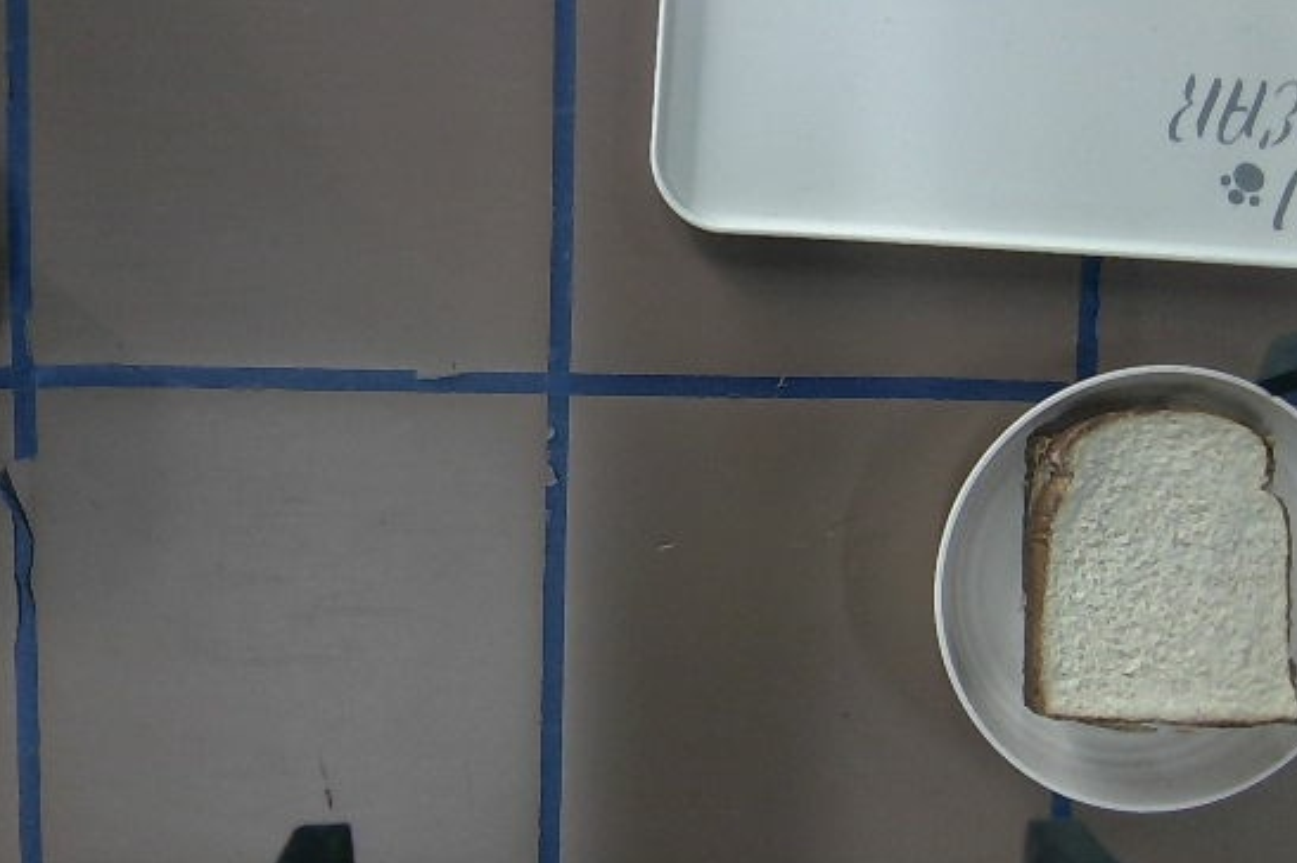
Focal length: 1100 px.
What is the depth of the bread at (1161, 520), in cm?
46.7
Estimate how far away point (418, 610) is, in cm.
50.2
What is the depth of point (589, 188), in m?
0.490
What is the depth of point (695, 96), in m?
0.485
